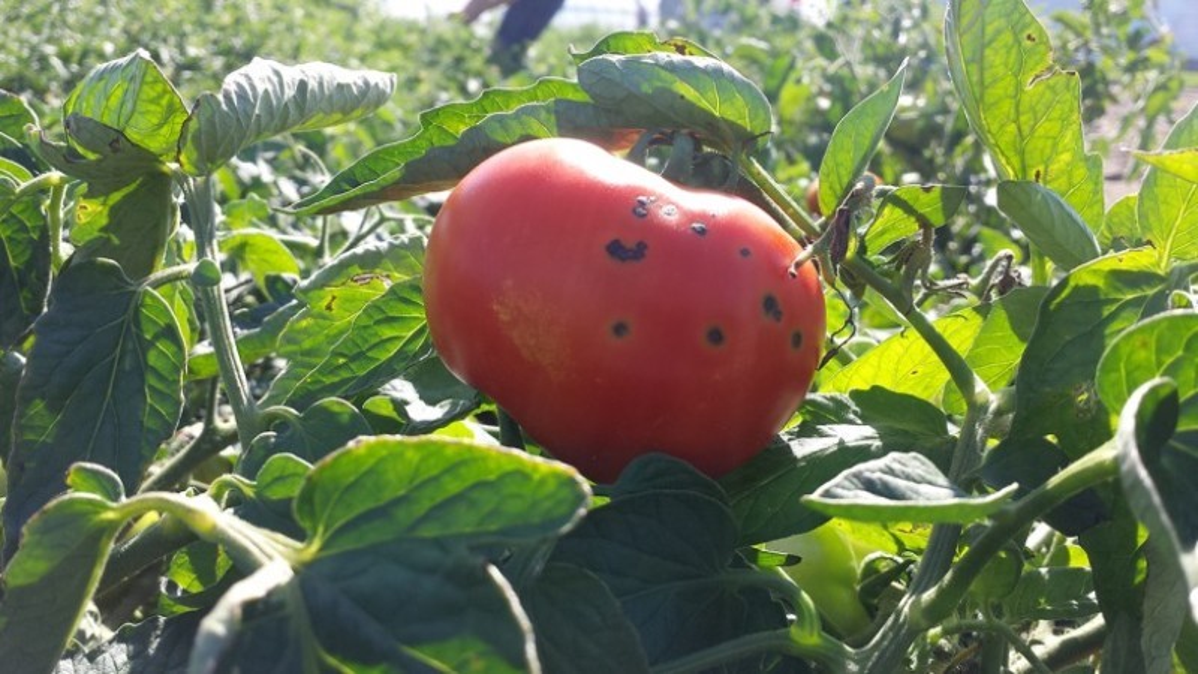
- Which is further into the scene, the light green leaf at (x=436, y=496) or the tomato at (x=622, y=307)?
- The tomato
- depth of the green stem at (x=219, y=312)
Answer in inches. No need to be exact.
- 18in
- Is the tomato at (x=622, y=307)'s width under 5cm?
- No
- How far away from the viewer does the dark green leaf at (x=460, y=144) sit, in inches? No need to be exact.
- 17in
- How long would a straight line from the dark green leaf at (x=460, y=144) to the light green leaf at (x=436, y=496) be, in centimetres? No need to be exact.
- 13cm
